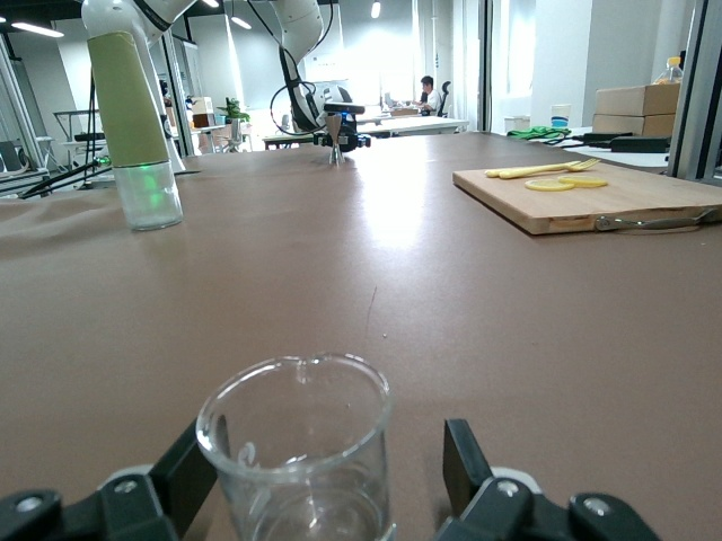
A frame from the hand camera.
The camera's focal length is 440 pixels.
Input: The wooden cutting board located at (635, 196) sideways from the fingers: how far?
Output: Right 30.6 cm
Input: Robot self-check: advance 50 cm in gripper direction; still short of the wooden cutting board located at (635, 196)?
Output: No
